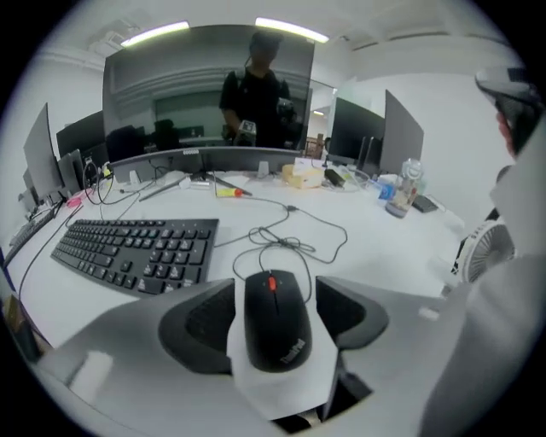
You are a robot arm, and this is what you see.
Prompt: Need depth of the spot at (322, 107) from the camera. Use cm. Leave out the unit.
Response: 235.2

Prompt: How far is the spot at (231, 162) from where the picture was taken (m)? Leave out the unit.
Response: 0.445

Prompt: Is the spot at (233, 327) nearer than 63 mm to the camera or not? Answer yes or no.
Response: no

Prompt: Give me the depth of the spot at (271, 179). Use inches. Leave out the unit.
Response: 18.2

